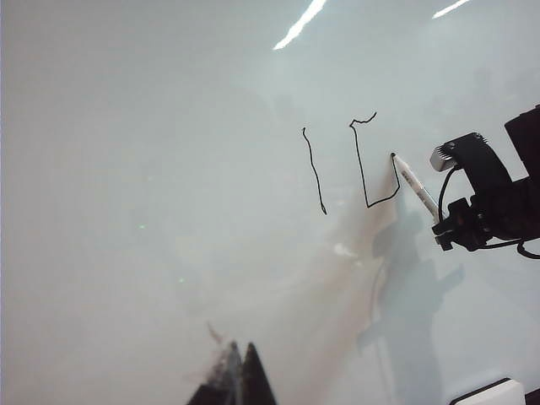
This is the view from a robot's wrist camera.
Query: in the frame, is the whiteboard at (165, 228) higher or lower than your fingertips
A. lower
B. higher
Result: B. higher
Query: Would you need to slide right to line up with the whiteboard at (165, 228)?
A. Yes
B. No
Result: B. No
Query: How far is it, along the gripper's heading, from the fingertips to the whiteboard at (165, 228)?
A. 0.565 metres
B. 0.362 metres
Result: B. 0.362 metres
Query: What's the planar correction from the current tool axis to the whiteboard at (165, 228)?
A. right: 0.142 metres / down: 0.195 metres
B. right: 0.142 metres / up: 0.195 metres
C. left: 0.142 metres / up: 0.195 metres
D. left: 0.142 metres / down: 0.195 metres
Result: D. left: 0.142 metres / down: 0.195 metres
